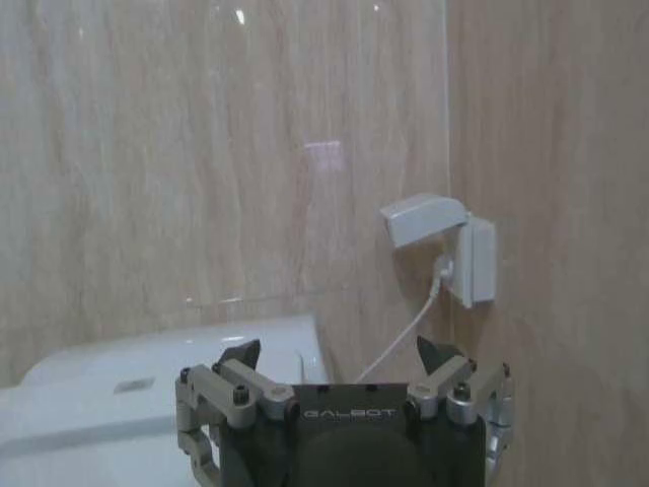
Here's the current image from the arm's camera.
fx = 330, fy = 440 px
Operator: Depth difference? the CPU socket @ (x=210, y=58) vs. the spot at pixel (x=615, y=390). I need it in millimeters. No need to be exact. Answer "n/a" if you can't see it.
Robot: n/a
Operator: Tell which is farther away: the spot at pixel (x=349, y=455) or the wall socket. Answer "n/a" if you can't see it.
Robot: the wall socket
